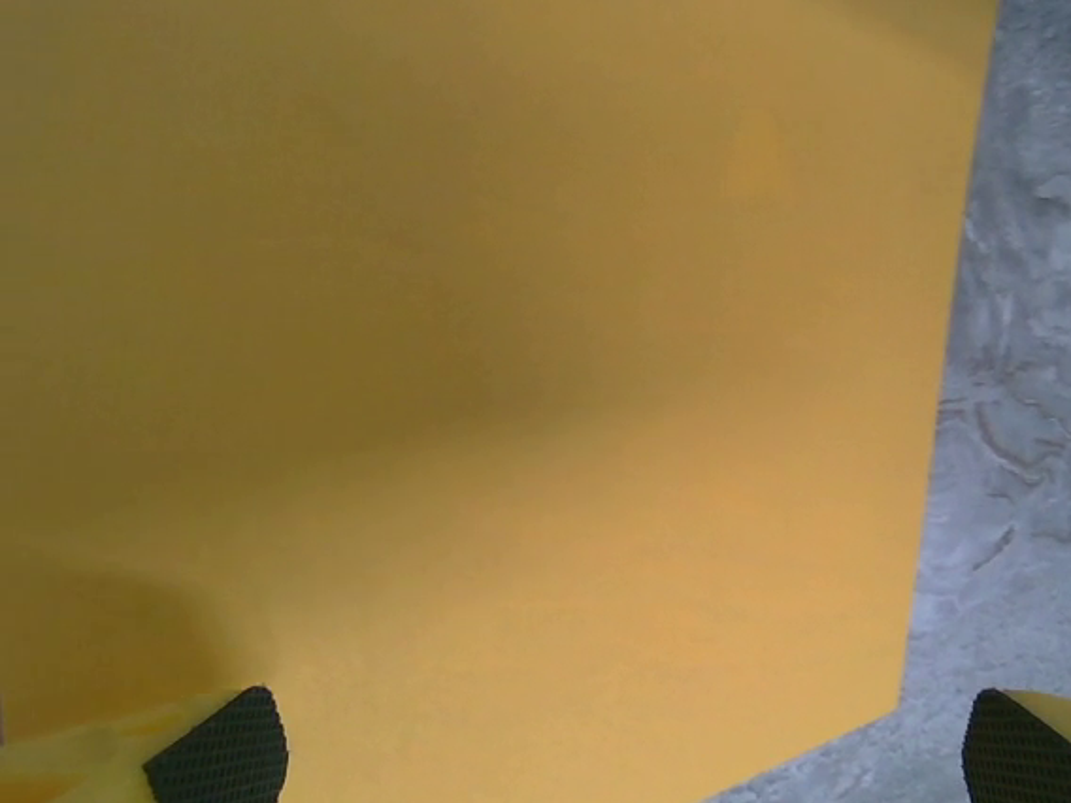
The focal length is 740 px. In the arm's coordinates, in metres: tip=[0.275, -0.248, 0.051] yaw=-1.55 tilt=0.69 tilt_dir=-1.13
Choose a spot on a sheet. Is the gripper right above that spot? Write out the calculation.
Sheet: at (472, 377)
Where the gripper would land: (484, 631)
Gap right in the picture: about -0.001 m
Gap up in the picture: about 0.042 m
Picture right, in the arm's axes = (cos(yaw), sin(yaw)) = (cos(-1.55), sin(-1.55)) = (0.021, -1.000)
Picture up, in the arm's axes = (-sin(yaw), cos(yaw)) = (1.000, 0.021)
Move = gap right * picture right + gap up * picture up = -0.001 * (0.021, -1.000) + 0.042 * (1.000, 0.021) = (0.042, 0.002) m
New position = tip + move = (0.275, -0.248) + (0.042, 0.002) = (0.317, -0.246) m
Distance to move = sqrt(0.042^2 + 0.002^2) = 0.042 m
Lined up (within 0.02 m)? 0.042 >= 0.02, so no
